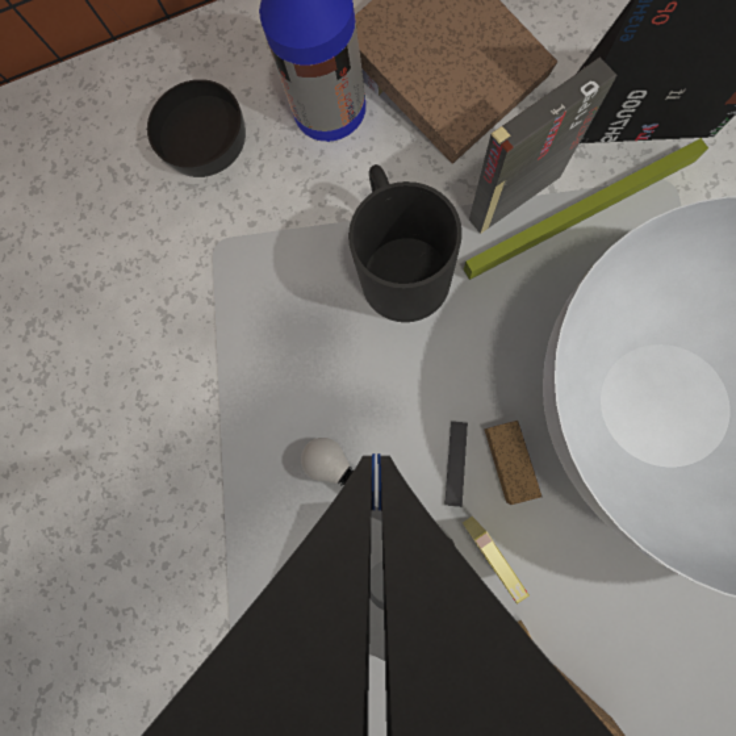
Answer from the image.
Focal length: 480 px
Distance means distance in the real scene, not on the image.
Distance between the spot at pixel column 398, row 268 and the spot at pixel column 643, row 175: 8 inches
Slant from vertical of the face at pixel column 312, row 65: 0 degrees
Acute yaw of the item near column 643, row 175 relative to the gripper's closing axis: 27 degrees
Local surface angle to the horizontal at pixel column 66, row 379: 0 degrees
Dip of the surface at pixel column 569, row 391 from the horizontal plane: 42 degrees
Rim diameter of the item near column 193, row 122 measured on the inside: 3 inches
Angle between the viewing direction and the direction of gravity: 11 degrees
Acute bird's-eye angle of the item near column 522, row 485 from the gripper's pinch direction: 75 degrees
